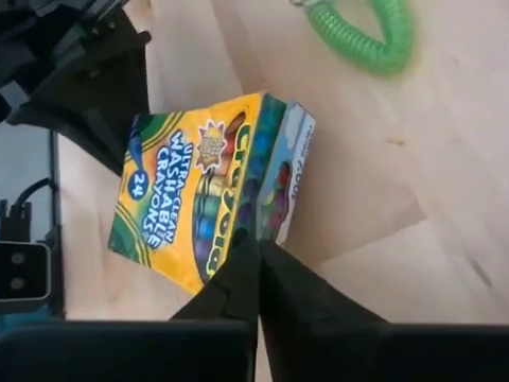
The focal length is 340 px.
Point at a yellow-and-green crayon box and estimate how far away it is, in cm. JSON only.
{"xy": [200, 150], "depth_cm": 13.1}
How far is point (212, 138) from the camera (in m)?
0.127
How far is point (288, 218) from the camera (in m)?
0.120
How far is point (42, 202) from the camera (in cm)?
29.6
